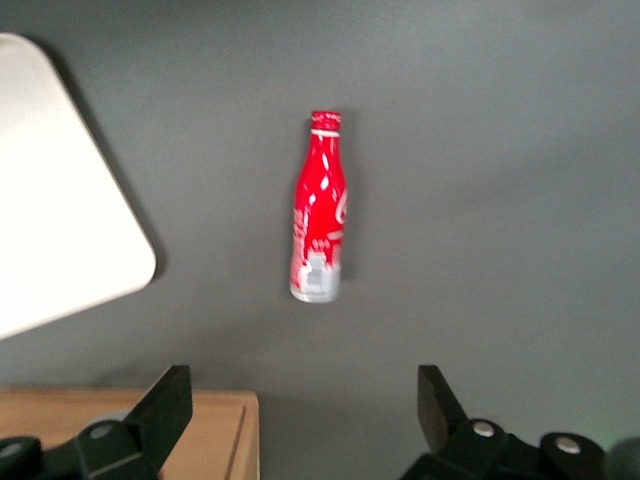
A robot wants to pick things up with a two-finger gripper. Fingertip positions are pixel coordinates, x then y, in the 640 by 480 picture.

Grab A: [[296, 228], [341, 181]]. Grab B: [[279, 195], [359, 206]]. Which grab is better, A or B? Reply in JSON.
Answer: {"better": "B", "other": "too_narrow"}

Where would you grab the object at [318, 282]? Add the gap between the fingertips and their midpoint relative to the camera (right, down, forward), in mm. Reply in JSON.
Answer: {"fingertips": [[284, 204], [354, 209]], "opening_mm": 71, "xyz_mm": [-5, -34, 392]}

